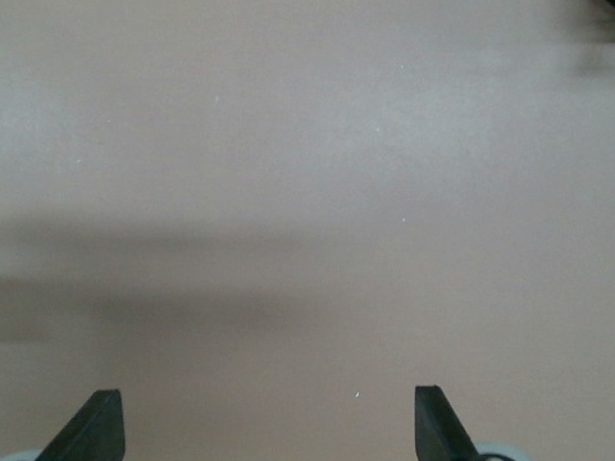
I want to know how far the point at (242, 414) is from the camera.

Approx. 0.630m

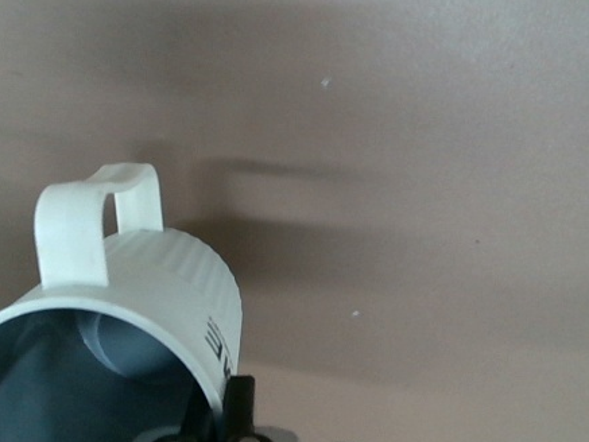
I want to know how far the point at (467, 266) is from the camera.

Approx. 0.246m

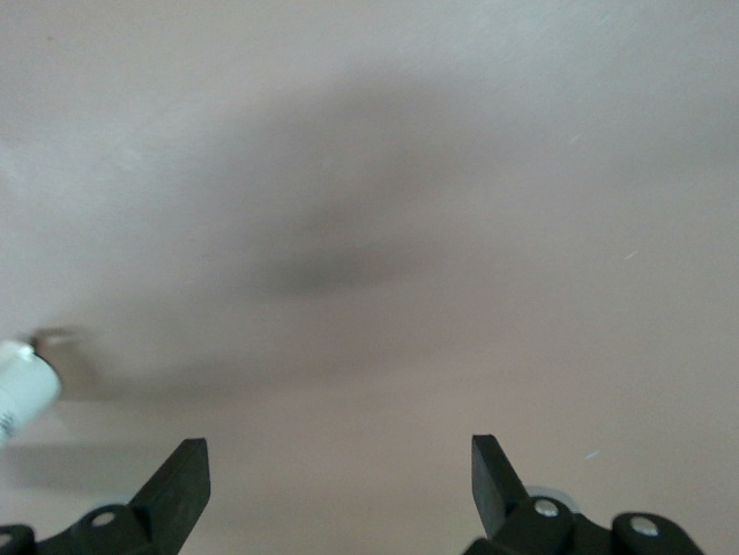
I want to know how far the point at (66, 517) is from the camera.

Approx. 0.649m

